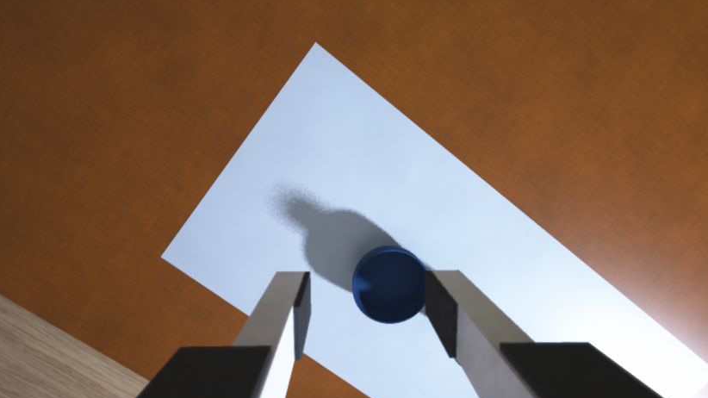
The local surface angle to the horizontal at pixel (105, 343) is 0°.
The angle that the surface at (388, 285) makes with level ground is 0°.
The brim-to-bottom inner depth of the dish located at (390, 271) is 1.0 inches.
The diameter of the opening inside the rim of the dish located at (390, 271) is 2.9 inches.
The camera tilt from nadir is 10°.
